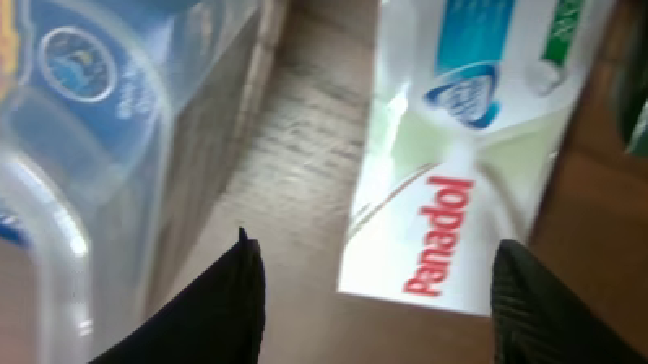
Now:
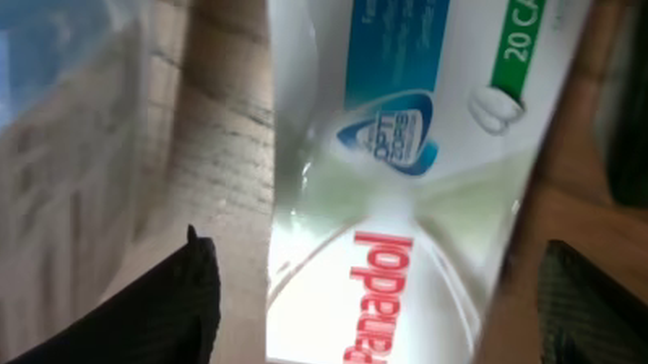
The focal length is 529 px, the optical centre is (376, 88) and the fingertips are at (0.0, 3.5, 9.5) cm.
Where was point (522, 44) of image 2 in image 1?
[565, 28]
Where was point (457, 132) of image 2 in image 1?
[514, 94]
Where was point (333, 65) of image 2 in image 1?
[428, 42]
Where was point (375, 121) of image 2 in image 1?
[455, 85]
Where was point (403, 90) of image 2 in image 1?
[477, 61]
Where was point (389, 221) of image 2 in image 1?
[456, 166]
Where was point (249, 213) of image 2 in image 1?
[318, 176]
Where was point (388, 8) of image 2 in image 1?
[472, 1]
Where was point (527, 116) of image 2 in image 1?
[566, 82]
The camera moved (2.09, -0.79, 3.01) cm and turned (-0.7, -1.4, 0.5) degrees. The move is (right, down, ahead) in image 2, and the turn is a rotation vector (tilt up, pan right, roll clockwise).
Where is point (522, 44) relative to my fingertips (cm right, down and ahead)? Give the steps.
Match in image 1: (565, 28)
Lens distortion: small
With the camera's turn undone = (565, 28) rotated by (0.7, 1.4, -0.5) degrees = (579, 19)
Shift in x = 579 − 522 = 57 px
Pixels from centre = 579 − 376 = 203 px
Depth = (focal length × move right − pixels from centre × move ahead) / shift = (529 × 2.09 − 203 × 3.01) / 57 = (1105.61 − 611.03) / 57 = 494.58 / 57 = 8.7 cm
Right of the camera = (x − centre x) × depth / focal length = (522 − 376) × 8.7 / 529 = 2.4 cm
Down from the camera = (y − centre y) × depth / focal length = (44 − 88) × 8.7 / 529 = -0.7 cm
From the fingertips = (right, down, depth) − fingertips = (2.4, -0.7, 8.7) − (0.0, 3.5, 9.5) = (2.4, -4.2, -0.8) cm
Between the fingers? no
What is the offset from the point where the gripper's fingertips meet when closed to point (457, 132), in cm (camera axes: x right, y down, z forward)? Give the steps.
Match in image 1: (514, 94)
Lens distortion: small
With the camera's turn undone = (514, 94) rotated by (0.7, 1.4, -0.5) degrees = (528, 86)
Shift in x = 528 − 457 = 71 px
Pixels from centre = 528 − 376 = 152 px
Depth = (focal length × move right − pixels from centre × move ahead) / shift = (529 × 2.09 − 152 × 3.01) / 71 = (1105.61 − 457.52) / 71 = 648.09 / 71 = 9.1 cm
Right of the camera = (x − centre x) × depth / focal length = (457 − 376) × 9.1 / 529 = 1.4 cm
Down from the camera = (y − centre y) × depth / focal length = (132 − 88) × 9.1 / 529 = 0.8 cm
From the fingertips = (right, down, depth) − fingertips = (1.4, 0.8, 9.1) − (0.0, 3.5, 9.5) = (1.4, -2.7, -0.4) cm
Between the fingers? no
